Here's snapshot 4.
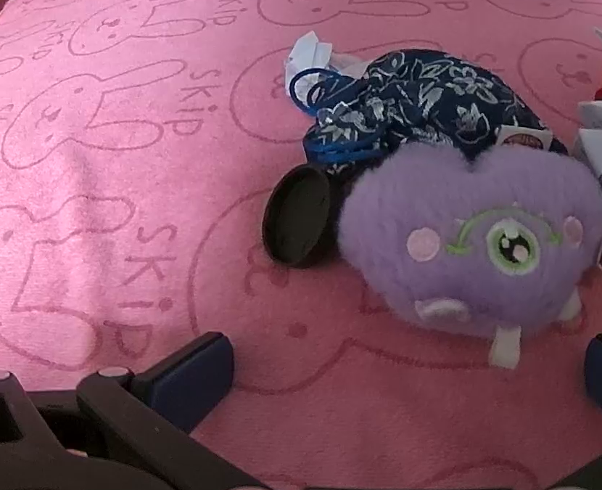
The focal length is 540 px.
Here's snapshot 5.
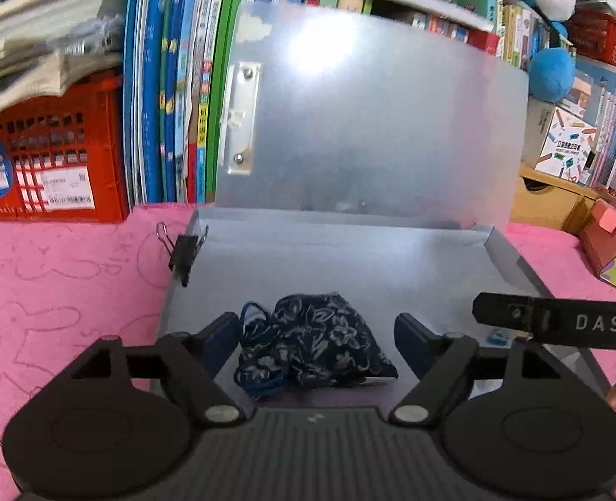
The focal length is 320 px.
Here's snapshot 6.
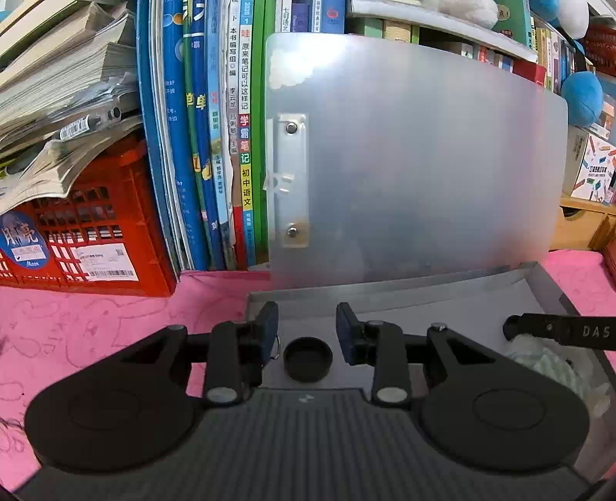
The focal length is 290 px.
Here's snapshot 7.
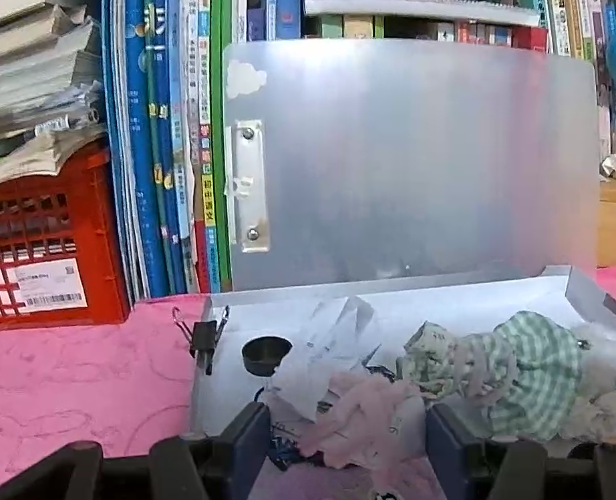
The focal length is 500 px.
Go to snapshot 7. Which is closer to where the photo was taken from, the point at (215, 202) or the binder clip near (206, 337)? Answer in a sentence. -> The point at (215, 202) and the binder clip near (206, 337) differ in depth, and the closer of them is the binder clip near (206, 337).
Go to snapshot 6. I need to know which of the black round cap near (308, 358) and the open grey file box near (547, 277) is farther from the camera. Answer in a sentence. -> Depth comparison of the black round cap near (308, 358) and the open grey file box near (547, 277): the farther is the open grey file box.
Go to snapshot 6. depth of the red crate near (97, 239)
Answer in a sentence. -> The red crate near (97, 239) sits 205 mm from the camera.
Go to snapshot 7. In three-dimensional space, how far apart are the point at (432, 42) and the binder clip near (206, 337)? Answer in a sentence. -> The distance separating the point at (432, 42) and the binder clip near (206, 337) is roughly 280 mm.
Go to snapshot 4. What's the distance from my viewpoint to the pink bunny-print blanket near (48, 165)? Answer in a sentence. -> Measured from the camera, the pink bunny-print blanket near (48, 165) is 239 mm away.
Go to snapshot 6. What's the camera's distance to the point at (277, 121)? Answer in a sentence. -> The camera's distance to the point at (277, 121) comes out to 188 mm.
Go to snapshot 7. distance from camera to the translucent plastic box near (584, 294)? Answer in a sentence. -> The estimated depth of the translucent plastic box near (584, 294) from the camera is 361 mm.
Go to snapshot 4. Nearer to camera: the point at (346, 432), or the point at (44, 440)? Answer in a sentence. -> From the camera's viewpoint, the closer of the point at (346, 432) and the point at (44, 440) is the point at (44, 440).
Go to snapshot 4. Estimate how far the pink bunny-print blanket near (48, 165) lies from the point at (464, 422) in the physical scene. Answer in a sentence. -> The vector from the point at (464, 422) to the pink bunny-print blanket near (48, 165) has a length of 212 mm.
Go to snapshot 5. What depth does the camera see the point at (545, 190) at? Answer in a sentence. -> In camera coordinates, the point at (545, 190) has a depth of 363 mm.
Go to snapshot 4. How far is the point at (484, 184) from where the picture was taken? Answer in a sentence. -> The camera's distance to the point at (484, 184) comes out to 144 mm.
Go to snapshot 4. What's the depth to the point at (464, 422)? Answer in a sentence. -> The point at (464, 422) lies at roughly 138 mm from the camera.
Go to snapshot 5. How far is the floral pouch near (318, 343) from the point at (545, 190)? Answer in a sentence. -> The estimated distance from the point at (545, 190) to the floral pouch near (318, 343) is 414 mm.
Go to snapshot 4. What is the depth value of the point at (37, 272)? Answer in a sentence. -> The z-distance from the camera to the point at (37, 272) is 196 mm.
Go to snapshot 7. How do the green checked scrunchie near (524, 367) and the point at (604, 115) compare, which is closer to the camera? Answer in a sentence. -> Of the green checked scrunchie near (524, 367) and the point at (604, 115), the camera is closer to the green checked scrunchie near (524, 367).
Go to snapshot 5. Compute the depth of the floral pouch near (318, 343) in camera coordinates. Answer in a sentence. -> The floral pouch near (318, 343) appears at a camera distance of 161 mm.
